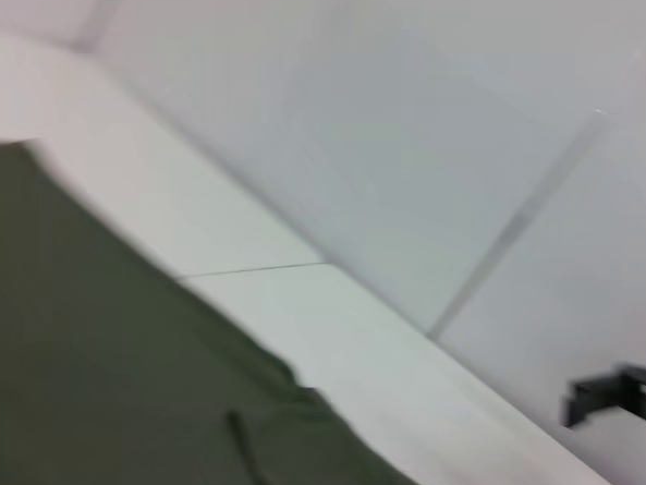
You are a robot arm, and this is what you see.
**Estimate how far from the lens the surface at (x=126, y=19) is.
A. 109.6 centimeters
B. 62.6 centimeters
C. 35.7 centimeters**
A

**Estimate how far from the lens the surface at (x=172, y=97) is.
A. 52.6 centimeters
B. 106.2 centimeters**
B

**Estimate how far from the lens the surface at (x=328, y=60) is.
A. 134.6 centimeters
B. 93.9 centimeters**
B

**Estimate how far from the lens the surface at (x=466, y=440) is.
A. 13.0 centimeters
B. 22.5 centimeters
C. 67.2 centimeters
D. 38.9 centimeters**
C

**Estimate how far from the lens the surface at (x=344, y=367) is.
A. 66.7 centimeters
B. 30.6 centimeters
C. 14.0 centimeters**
A

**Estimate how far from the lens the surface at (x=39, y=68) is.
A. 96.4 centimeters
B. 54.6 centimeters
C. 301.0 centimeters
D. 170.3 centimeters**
A

